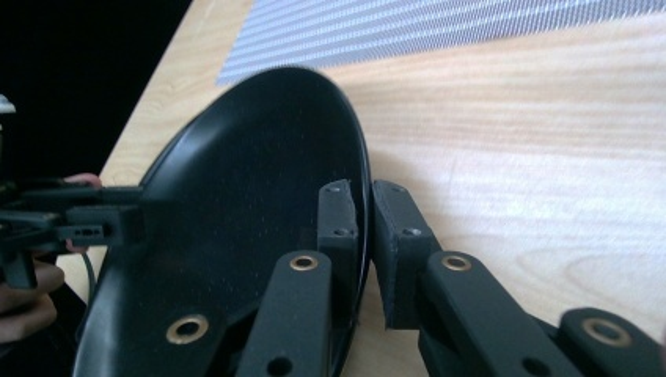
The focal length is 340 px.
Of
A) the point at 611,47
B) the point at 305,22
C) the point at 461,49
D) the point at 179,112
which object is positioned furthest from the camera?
the point at 179,112

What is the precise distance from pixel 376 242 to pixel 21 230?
8.14 inches

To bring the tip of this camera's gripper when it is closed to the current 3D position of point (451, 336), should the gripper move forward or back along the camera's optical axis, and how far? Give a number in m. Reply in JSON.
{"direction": "back", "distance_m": 0.054}

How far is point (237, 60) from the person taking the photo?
1.107 ft

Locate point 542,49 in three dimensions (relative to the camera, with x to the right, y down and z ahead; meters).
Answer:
(0.098, -0.065, 0.158)

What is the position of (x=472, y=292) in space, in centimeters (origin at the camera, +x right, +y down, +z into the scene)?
(2.5, 1.9, 6.1)

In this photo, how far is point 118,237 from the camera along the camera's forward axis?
20.2cm

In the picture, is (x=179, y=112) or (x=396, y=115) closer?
(x=396, y=115)

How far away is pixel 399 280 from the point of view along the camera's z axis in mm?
78

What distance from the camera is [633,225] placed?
11.5cm

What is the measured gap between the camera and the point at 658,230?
111 millimetres

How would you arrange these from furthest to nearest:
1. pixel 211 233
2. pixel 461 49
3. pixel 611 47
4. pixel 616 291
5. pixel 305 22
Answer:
pixel 305 22 > pixel 211 233 > pixel 461 49 > pixel 611 47 > pixel 616 291

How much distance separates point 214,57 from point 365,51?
21.6cm

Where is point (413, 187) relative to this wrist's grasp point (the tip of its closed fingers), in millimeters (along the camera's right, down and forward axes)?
(32, -7, 57)

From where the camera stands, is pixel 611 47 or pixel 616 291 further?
pixel 611 47

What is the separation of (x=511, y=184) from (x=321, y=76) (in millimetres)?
102

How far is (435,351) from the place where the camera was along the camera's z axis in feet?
0.215

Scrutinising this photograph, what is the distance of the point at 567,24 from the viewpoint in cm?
15.6

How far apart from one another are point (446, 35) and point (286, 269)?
17.9 cm

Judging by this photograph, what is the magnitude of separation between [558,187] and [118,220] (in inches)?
8.86

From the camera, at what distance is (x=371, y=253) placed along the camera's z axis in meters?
0.097

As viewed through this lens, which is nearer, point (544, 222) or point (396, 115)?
point (544, 222)

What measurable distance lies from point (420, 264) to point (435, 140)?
0.109m

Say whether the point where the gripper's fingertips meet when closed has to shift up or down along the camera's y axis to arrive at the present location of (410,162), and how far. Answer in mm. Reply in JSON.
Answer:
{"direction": "up", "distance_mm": 20}

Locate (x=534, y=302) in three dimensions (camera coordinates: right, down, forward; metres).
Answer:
(0.073, 0.041, 0.123)

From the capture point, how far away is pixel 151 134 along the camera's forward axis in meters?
0.393

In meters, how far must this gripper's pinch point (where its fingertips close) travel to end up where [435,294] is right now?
0.050
